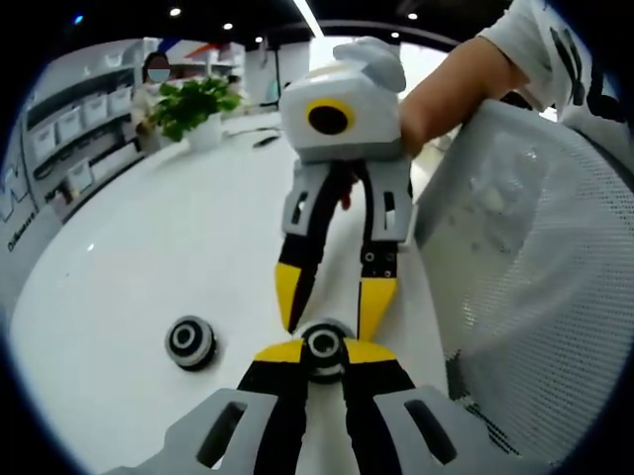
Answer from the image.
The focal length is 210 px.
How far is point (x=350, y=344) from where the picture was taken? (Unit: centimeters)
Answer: Approximately 10.3 cm
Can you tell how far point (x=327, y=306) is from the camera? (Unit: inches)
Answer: Approximately 6.5 in
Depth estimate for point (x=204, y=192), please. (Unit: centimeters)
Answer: Approximately 33.8 cm
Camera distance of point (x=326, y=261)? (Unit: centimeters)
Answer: Approximately 20.3 cm
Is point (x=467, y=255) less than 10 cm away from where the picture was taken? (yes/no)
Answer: No
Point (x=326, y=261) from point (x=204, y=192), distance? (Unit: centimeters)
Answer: Approximately 28.1 cm
